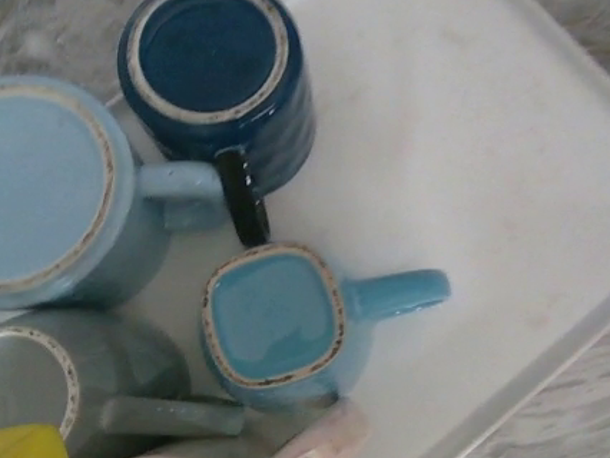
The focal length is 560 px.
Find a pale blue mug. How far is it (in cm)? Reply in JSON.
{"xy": [285, 322], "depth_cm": 20.2}
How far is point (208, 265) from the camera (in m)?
0.310
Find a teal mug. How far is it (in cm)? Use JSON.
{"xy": [100, 377], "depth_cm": 20.8}
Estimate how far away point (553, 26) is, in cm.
33.4
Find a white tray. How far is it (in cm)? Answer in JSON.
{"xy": [480, 152], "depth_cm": 32.5}
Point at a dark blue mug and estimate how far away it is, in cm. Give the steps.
Position in the image: (212, 72)
Edges: (166, 155), (298, 39)
Size in pixels = sqrt((298 - 166)**2 + (155 - 39)**2) = 176 px
True size ~ 8.0 cm
Distance = focal length * true size / size in pixels = 560 * 8.0 / 176 = 25.5 cm
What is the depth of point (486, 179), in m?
0.322
